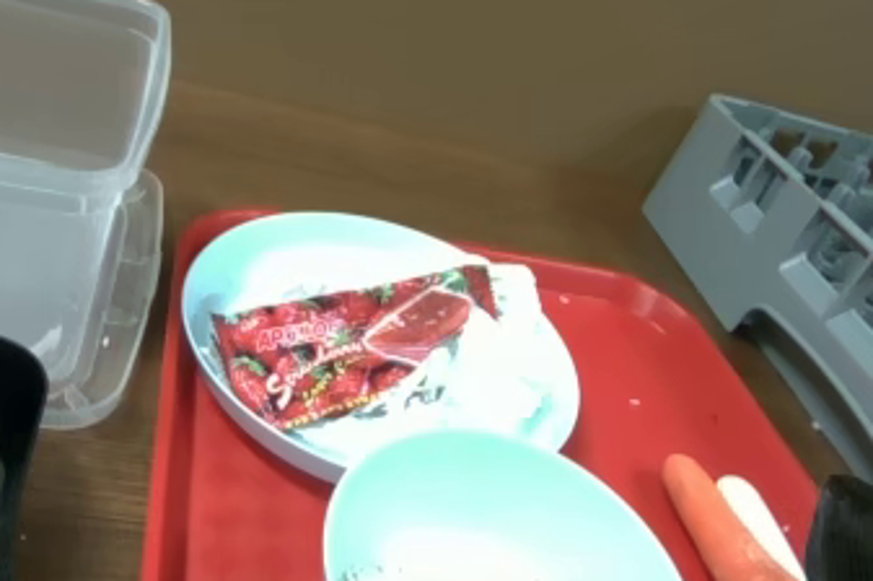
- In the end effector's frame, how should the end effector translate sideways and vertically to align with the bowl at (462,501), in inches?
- Move the gripper 0.8in right and 6.0in down.
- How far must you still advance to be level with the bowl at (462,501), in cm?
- I'd say 15.8cm.
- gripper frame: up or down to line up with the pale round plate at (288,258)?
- It's down.
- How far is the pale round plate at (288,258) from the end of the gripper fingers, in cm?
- roughly 32.8cm
